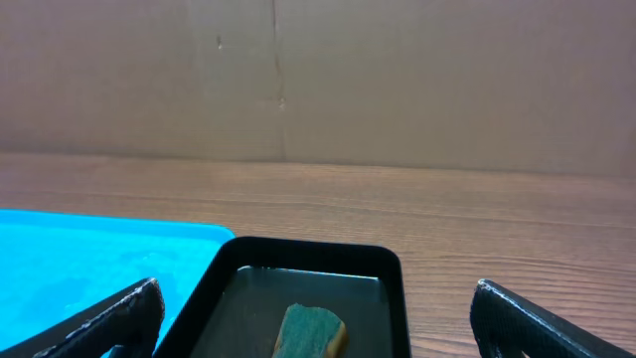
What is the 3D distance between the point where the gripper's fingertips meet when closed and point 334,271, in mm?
271

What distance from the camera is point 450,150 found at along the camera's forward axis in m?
0.595

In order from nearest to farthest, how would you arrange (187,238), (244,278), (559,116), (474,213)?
(244,278), (187,238), (474,213), (559,116)

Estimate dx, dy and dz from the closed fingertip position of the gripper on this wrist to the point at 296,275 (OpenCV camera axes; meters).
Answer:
(-0.020, 0.074, 0.264)

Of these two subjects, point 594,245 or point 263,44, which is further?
point 263,44

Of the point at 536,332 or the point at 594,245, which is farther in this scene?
the point at 594,245

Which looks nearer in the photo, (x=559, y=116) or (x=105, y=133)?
(x=559, y=116)

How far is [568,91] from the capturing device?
523mm

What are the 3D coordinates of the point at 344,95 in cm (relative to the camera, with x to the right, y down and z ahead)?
(5.2, -14.7, 58.0)

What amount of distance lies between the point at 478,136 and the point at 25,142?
0.964 m

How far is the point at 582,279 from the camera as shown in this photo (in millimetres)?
346

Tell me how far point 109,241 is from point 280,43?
0.403 metres

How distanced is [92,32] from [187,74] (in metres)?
0.188

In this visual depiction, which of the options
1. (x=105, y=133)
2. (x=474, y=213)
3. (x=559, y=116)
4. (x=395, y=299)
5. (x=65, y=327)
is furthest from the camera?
(x=105, y=133)

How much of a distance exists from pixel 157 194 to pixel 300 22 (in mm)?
378

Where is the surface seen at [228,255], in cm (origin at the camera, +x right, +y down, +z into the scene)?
(-9.5, 8.5, 35.3)

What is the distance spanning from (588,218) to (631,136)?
0.683 feet

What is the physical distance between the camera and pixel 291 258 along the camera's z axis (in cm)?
35.9

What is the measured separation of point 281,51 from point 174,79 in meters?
0.218

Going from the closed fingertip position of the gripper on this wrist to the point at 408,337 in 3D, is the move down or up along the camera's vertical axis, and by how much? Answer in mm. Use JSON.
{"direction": "down", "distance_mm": 90}

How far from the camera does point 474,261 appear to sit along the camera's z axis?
379mm

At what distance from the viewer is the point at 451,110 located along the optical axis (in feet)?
1.849

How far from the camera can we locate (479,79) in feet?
1.754

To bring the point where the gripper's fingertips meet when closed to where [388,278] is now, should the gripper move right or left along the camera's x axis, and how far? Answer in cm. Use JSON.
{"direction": "right", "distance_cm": 7.6}

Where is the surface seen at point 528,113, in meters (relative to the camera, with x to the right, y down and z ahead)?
(0.365, -0.109, 0.547)

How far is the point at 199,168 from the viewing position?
64.3 centimetres

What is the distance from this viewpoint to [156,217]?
483mm
